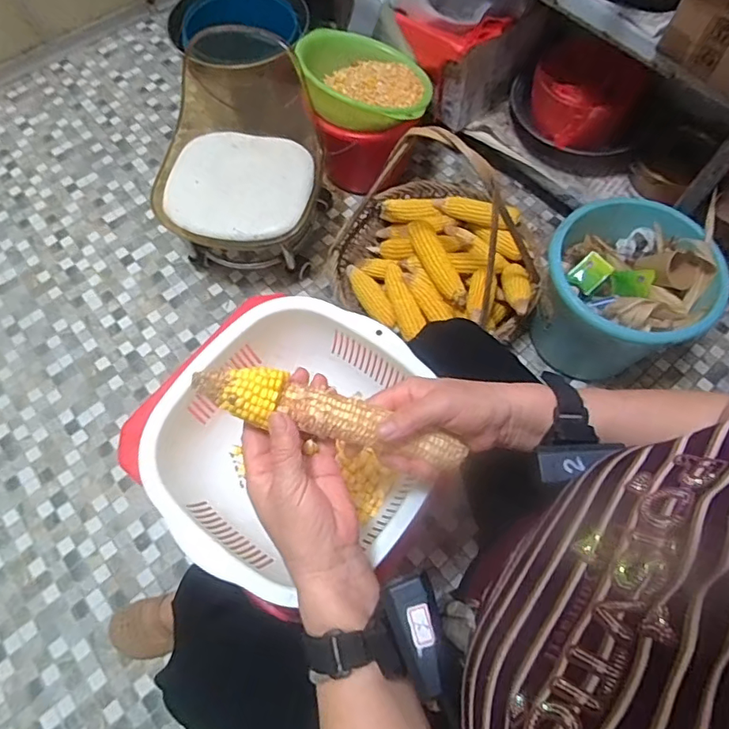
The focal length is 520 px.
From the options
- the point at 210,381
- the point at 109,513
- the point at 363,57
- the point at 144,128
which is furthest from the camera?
the point at 144,128

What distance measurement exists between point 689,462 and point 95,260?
49.91 inches

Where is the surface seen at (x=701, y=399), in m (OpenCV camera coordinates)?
(0.275, 0.028, 0.423)

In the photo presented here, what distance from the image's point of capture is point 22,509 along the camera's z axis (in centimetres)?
101.0

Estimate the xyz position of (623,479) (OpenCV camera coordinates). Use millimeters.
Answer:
(164, 72, 329)

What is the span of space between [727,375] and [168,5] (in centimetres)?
174.7

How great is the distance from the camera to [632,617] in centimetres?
26.2

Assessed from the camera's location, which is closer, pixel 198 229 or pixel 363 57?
pixel 198 229

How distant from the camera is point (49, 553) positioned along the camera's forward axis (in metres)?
0.979

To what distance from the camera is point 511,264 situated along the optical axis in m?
1.043

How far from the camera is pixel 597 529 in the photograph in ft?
1.034

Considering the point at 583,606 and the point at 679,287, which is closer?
the point at 583,606

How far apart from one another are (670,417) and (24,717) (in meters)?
1.087

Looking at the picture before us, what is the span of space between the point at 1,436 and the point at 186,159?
0.686m

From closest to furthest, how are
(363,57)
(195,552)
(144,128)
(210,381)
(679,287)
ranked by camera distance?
1. (210,381)
2. (195,552)
3. (679,287)
4. (363,57)
5. (144,128)

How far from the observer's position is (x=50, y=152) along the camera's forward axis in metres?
1.336

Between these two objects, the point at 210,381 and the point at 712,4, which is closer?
the point at 210,381

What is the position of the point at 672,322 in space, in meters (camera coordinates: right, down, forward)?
(0.518, -0.071, 0.869)

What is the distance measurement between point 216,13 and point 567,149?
0.814 m

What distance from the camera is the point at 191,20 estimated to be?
1087 mm

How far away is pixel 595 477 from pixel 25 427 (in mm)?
1122

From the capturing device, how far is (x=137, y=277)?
1.197 metres

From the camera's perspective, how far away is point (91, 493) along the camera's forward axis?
1023mm
